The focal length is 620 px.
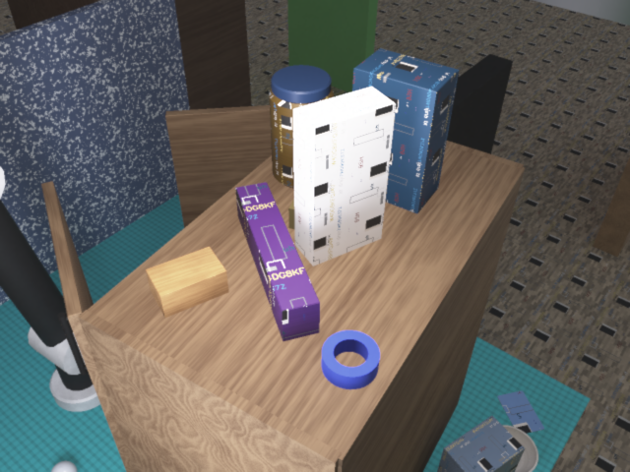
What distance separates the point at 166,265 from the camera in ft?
2.07

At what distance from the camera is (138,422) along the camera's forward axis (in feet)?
2.31

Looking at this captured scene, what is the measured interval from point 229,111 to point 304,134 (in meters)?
0.37

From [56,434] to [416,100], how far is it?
2.941 feet

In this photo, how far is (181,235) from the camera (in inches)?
28.03

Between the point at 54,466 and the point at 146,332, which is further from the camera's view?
the point at 54,466

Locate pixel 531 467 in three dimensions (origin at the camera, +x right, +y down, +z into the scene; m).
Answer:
(0.370, 0.397, 1.065)

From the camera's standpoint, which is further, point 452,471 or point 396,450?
point 452,471

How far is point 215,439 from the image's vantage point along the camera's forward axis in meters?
0.61

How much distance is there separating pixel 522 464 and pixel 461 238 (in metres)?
0.58

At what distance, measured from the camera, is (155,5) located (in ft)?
4.41

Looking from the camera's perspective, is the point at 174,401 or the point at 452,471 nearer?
the point at 174,401

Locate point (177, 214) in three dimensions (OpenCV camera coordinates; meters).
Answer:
(-0.352, -0.054, 1.596)

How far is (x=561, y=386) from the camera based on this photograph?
1214mm

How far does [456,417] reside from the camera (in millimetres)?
1161

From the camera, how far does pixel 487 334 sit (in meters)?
2.29

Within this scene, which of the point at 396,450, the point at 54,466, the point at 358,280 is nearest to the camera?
the point at 358,280

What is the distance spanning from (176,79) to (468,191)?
931 mm

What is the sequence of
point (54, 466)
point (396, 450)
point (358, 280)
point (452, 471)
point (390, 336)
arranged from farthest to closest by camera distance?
point (54, 466)
point (452, 471)
point (396, 450)
point (358, 280)
point (390, 336)

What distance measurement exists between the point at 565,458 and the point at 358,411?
1658 mm

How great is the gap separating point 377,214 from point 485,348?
2.337ft

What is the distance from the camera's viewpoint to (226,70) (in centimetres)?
243.5

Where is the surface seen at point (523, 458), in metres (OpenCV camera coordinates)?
(0.366, 0.392, 1.094)
